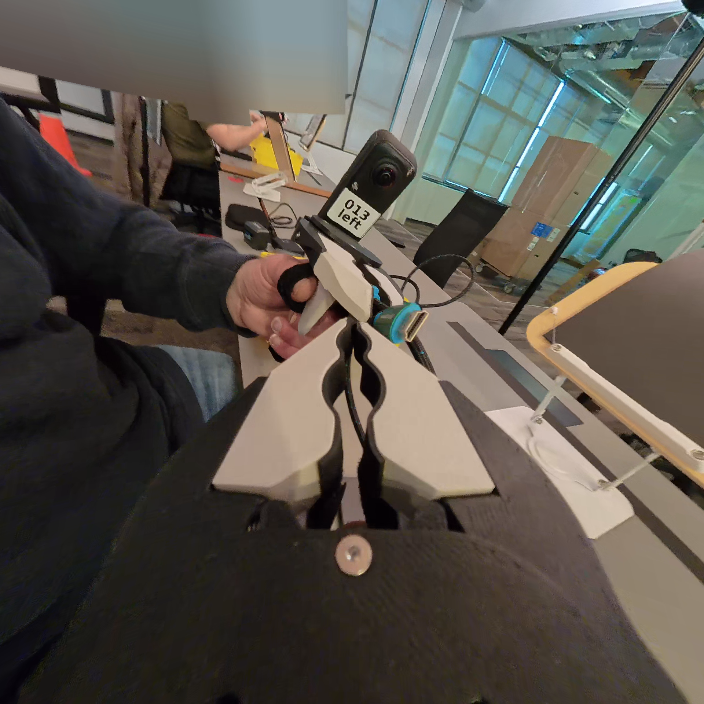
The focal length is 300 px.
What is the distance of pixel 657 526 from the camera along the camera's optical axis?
18.43 inches

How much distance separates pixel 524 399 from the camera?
651mm

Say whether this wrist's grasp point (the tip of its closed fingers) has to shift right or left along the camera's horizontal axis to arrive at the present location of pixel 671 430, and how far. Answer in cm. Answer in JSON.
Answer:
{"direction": "right", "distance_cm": 37.3}

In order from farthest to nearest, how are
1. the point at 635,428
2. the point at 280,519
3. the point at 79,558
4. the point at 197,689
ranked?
the point at 635,428
the point at 79,558
the point at 280,519
the point at 197,689

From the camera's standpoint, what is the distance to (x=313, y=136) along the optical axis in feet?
6.724

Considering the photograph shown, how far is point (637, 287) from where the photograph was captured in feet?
1.535

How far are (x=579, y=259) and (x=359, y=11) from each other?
4.777m

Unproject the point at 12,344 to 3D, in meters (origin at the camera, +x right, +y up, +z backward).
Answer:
(-0.238, 0.006, -0.207)

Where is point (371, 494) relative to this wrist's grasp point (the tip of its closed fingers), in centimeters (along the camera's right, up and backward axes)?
(2.2, -18.2, -19.5)

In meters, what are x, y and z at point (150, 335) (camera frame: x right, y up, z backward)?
(-0.983, 0.082, -1.443)

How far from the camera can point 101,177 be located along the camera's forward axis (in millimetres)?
2824

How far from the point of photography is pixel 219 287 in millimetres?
304

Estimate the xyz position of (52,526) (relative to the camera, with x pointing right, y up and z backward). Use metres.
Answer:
(-0.187, -0.109, -0.184)

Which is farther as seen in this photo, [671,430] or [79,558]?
[671,430]

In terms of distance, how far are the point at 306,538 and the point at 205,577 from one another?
0.64 inches

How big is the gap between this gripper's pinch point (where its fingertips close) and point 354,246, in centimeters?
11.3

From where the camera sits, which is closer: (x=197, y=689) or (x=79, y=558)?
(x=197, y=689)

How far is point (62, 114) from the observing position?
10.649ft

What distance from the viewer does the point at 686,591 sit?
0.390 m

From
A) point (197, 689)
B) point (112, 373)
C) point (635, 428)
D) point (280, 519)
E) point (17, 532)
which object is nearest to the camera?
point (197, 689)

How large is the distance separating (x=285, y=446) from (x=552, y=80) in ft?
23.309

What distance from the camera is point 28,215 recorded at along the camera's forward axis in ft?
0.881

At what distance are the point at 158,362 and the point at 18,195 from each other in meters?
0.209

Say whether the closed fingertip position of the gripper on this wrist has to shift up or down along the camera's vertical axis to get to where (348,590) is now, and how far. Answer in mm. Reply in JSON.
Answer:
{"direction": "down", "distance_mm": 52}

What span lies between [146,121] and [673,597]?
2.245 meters

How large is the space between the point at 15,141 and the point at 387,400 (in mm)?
374
